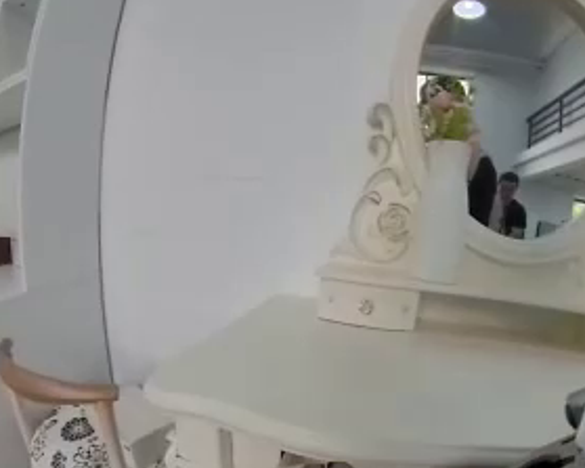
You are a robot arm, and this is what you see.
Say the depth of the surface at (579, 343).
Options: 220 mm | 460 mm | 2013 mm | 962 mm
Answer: 460 mm
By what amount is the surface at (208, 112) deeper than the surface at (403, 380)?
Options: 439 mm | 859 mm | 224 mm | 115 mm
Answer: 439 mm
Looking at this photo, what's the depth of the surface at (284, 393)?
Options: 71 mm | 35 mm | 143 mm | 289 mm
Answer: 289 mm
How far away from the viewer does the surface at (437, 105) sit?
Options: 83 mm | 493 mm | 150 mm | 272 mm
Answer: 493 mm
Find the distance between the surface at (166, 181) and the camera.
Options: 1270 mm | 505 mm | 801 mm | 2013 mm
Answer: 801 mm
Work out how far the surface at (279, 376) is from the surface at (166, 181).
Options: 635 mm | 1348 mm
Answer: 635 mm
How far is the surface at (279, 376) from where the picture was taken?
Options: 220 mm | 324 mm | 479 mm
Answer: 324 mm
